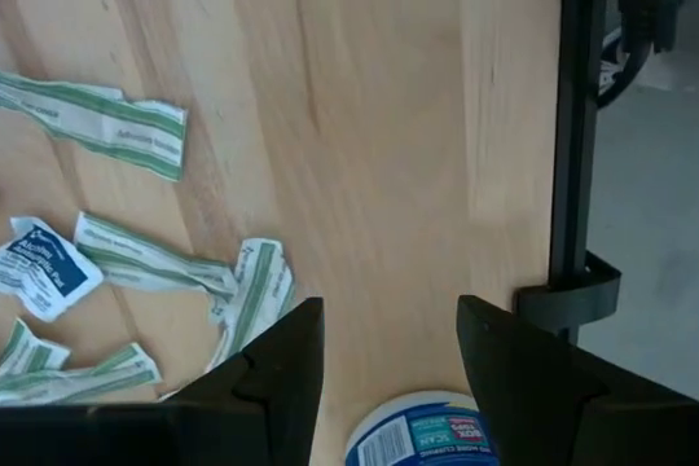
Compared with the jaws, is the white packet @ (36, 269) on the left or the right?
left
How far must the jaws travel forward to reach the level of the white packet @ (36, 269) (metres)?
0.089
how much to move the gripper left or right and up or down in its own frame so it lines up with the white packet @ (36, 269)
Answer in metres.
left: 0.164 and down: 0.029
